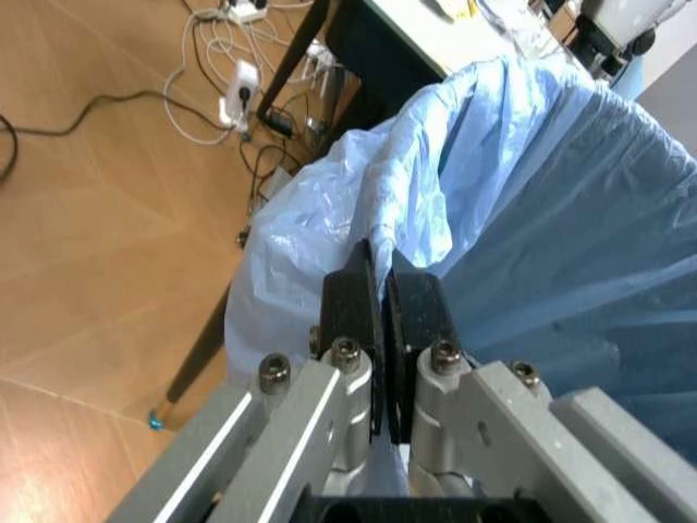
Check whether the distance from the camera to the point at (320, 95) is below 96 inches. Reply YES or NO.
YES
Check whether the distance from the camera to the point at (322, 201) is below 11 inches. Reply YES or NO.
YES
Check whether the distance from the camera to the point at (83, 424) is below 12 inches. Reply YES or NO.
NO
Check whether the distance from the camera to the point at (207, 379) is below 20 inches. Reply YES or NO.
NO
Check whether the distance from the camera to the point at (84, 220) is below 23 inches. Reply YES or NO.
NO
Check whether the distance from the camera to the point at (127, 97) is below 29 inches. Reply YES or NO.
NO
